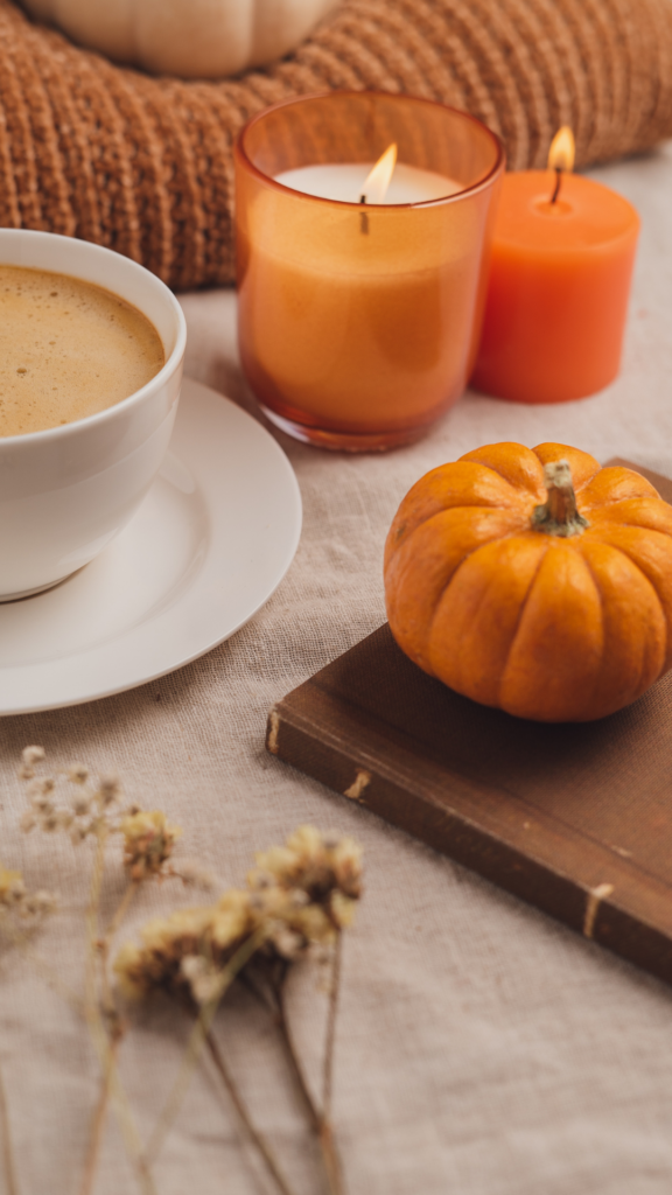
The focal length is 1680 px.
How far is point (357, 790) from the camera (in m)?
0.40
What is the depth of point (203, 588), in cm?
43.5
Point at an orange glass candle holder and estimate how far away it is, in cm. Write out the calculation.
Pixel: (364, 267)
Opposite edges: (345, 447), (375, 92)
Size in pixels = √((375 - 345)² + (447 - 92)²) = 356 px
Actual size ≈ 10.5 cm
Distance from the camera = focal length · actual size / size in pixels = 1680 · 10.5 / 356 = 49.6 cm
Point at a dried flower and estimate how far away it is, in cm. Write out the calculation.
Pixel: (260, 909)
Opposite edges: (120, 984), (358, 861)
Size in pixels = √((358 - 120)² + (984 - 861)²) = 268 px
Actual size ≈ 5.7 cm
Distance from the camera = focal length · actual size / size in pixels = 1680 · 5.7 / 268 = 35.7 cm
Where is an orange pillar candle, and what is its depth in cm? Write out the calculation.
Pixel: (555, 288)
Opposite edges: (538, 400), (567, 131)
Size in pixels = √((567 - 538)² + (400 - 131)²) = 271 px
Actual size ≈ 8.6 cm
Distance from the camera = focal length · actual size / size in pixels = 1680 · 8.6 / 271 = 53.3 cm
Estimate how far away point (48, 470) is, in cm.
40.0
